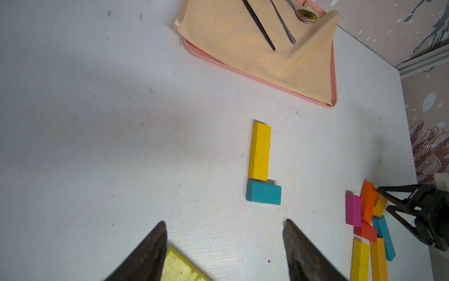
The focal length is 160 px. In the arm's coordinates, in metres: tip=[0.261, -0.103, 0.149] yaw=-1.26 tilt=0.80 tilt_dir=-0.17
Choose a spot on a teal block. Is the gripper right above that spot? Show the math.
Teal block: at (262, 192)
Going straight down, the gripper lands at: (181, 197)
Offset right in the image ~ 0.126 m
Offset up in the image ~ 0.002 m
Image right, in the arm's axes = (cos(yaw), sin(yaw)) = (cos(-1.26), sin(-1.26)) = (0.306, -0.952)
Image up, in the arm's axes = (-sin(yaw), cos(yaw)) = (0.952, 0.306)
Move = offset right * image right + offset up * image up = 0.126 * (0.306, -0.952) + 0.002 * (0.952, 0.306) = (0.040, -0.119) m
Target = tip + move = (0.261, -0.103) + (0.040, -0.119) = (0.301, -0.222) m
Distance to move = sqrt(0.040**2 + (-0.119)**2) = 0.126 m
Lined up (within 0.02 m)? 0.126 >= 0.02, so no
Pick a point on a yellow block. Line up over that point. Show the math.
Yellow block: at (259, 156)
Going straight down, the gripper lands at: (181, 197)
Offset right in the image ~ 0.123 m
Offset up in the image ~ 0.056 m
Image right, in the arm's axes = (cos(yaw), sin(yaw)) = (cos(-1.26), sin(-1.26)) = (0.306, -0.952)
Image up, in the arm's axes = (-sin(yaw), cos(yaw)) = (0.952, 0.306)
Move = offset right * image right + offset up * image up = 0.123 * (0.306, -0.952) + 0.056 * (0.952, 0.306) = (0.091, -0.100) m
Target = tip + move = (0.261, -0.103) + (0.091, -0.100) = (0.352, -0.203) m
Distance to move = sqrt(0.091**2 + (-0.100)**2) = 0.135 m
Lined up to begin with (within 0.02 m)? 0.135 >= 0.02, so no
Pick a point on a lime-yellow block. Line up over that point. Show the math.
Lime-yellow block: at (360, 252)
Going straight down, the gripper lands at: (181, 197)
Offset right in the image ~ 0.369 m
Offset up in the image ~ -0.121 m
Image right, in the arm's axes = (cos(yaw), sin(yaw)) = (cos(-1.26), sin(-1.26)) = (0.306, -0.952)
Image up, in the arm's axes = (-sin(yaw), cos(yaw)) = (0.952, 0.306)
Move = offset right * image right + offset up * image up = 0.369 * (0.306, -0.952) + (-0.121) * (0.952, 0.306) = (-0.002, -0.388) m
Target = tip + move = (0.261, -0.103) + (-0.002, -0.388) = (0.259, -0.491) m
Distance to move = sqrt((-0.002)**2 + (-0.388)**2) = 0.388 m
Lined up to begin with (within 0.02 m)? 0.388 >= 0.02, so no
